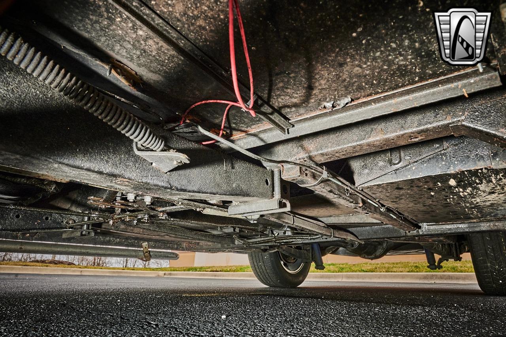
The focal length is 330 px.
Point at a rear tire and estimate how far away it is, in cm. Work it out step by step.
Position in the image: (278, 269)
Edges: (249, 263), (307, 275)
Apparent size = sqrt((307 - 249)^2 + (275 - 263)^2) = 59 px
Real size: about 62.0 cm
Distance from the camera = focal length * real size / apparent size = 330 * 62.0 / 59 = 346.8 cm
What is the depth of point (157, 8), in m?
0.82
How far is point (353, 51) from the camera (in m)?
0.95
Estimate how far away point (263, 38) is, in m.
0.90
